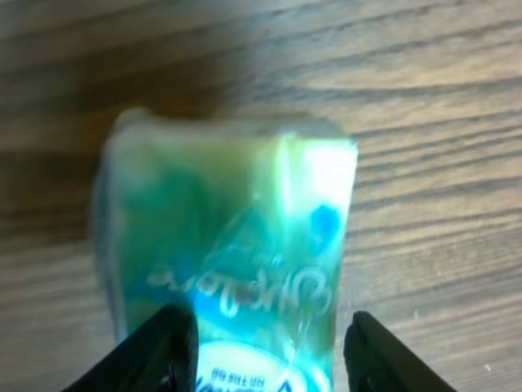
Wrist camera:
1. What is the current distance between the fingertips and the teal packet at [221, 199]?
Something like 3.5 cm.
